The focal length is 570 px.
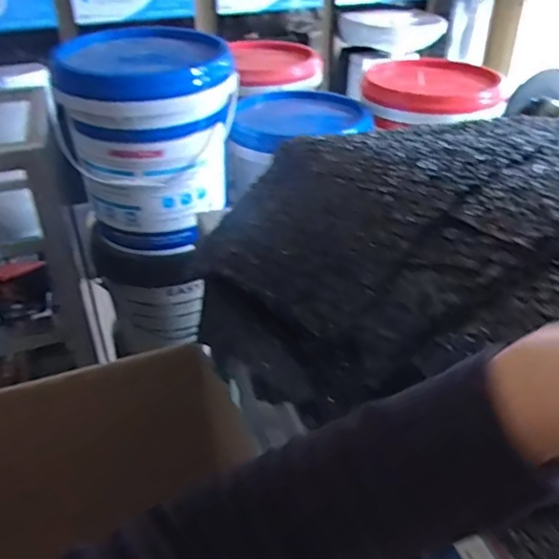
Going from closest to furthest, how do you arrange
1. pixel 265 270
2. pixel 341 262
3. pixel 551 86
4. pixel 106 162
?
1. pixel 341 262
2. pixel 265 270
3. pixel 106 162
4. pixel 551 86

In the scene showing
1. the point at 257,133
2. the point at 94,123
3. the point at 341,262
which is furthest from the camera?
the point at 257,133

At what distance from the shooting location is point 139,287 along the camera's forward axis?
1126mm

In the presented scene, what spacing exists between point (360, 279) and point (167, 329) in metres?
0.843

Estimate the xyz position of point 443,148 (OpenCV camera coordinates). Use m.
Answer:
(0.151, -0.121, 0.523)

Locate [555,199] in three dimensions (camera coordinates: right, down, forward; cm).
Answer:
(19.8, -5.7, 40.6)

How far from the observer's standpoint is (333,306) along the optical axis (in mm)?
421

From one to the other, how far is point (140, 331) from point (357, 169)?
2.734 ft

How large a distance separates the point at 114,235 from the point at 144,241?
0.055m

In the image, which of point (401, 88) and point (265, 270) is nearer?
point (265, 270)

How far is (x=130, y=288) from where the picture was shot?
1.137 meters

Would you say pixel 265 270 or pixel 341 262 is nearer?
pixel 341 262

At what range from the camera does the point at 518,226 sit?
0.395m

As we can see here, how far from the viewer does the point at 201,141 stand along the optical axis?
3.212 ft

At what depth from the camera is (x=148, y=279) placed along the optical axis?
1.103 meters

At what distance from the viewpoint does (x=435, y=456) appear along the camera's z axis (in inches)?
9.66

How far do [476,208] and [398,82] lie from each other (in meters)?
1.035

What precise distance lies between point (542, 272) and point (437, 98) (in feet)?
3.431

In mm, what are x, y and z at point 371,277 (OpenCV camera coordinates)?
(67, -2, 413)

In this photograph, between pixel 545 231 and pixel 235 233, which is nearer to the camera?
pixel 545 231

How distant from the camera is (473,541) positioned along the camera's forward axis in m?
0.513

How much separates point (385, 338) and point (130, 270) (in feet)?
2.642

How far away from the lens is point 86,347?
54.13 inches
